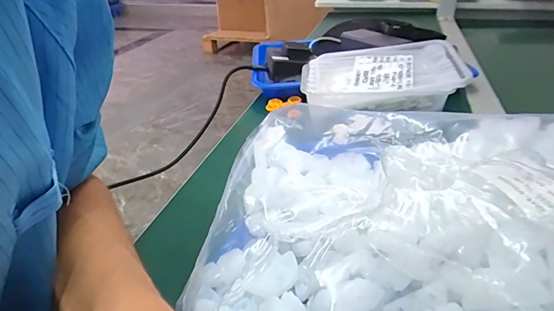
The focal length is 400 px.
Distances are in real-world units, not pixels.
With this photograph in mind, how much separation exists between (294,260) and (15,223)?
0.156 metres

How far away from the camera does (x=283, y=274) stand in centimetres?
24.9

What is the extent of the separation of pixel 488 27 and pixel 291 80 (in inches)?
27.58

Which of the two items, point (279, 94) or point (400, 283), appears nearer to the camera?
point (400, 283)

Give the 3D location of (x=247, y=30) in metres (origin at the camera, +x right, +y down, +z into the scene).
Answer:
(-0.208, -0.885, 2.827)

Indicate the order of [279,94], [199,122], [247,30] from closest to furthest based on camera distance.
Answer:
1. [279,94]
2. [199,122]
3. [247,30]

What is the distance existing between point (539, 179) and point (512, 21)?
0.929m

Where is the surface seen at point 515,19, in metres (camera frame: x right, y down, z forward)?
(0.574, -0.329, 0.962)

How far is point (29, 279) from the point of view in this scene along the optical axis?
0.197 metres

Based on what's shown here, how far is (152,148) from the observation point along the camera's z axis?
195.4 cm

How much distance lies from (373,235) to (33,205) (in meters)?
0.186

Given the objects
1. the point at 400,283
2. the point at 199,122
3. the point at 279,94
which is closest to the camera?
the point at 400,283

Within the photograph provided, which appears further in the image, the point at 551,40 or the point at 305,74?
the point at 551,40

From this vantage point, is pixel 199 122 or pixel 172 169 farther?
pixel 199 122

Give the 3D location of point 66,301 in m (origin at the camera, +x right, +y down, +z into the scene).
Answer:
(-0.102, 0.071, 0.194)

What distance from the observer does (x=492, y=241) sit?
21.4 centimetres

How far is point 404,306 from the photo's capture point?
233 mm

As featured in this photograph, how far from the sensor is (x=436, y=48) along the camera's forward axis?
0.499 m

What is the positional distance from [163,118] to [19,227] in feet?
6.721

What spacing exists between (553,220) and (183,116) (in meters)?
2.049

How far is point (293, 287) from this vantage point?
0.247 metres

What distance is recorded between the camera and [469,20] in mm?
981

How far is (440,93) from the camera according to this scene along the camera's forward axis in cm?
42.0
